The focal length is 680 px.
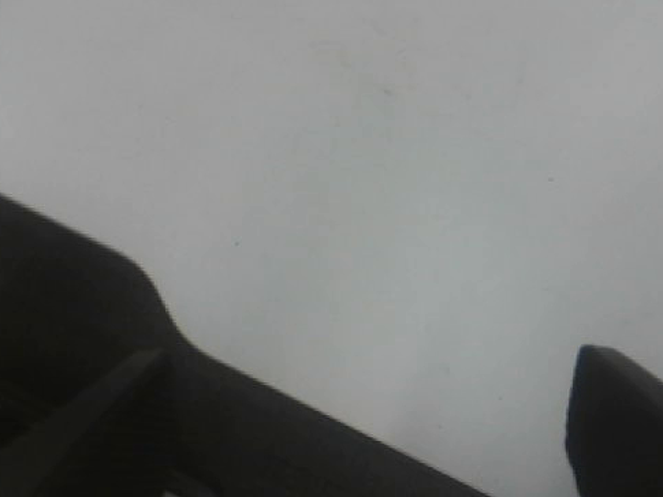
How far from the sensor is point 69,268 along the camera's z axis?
34.2cm

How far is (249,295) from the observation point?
0.342 m

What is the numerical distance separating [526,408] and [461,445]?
0.119 feet

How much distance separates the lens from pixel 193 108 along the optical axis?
1.172 ft

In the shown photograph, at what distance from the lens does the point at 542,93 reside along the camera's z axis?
36.0cm

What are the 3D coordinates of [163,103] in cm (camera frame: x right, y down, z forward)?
(-8.7, -7.5, 35.8)

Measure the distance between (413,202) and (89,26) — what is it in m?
0.193

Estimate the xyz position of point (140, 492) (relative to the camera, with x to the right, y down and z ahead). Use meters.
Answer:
(-0.028, 0.036, 0.106)

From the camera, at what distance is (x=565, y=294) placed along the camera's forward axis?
338 mm

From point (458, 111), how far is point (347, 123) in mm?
60

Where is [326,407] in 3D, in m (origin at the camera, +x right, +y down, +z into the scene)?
(-0.002, 0.076, 0.332)

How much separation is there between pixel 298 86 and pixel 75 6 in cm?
12.5

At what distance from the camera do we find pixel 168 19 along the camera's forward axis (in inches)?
14.36

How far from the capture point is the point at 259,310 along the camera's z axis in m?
0.340

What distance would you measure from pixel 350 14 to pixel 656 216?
195 mm

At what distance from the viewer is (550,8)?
370 mm

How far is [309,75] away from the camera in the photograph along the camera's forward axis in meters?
0.361

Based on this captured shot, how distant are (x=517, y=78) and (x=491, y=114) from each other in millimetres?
26
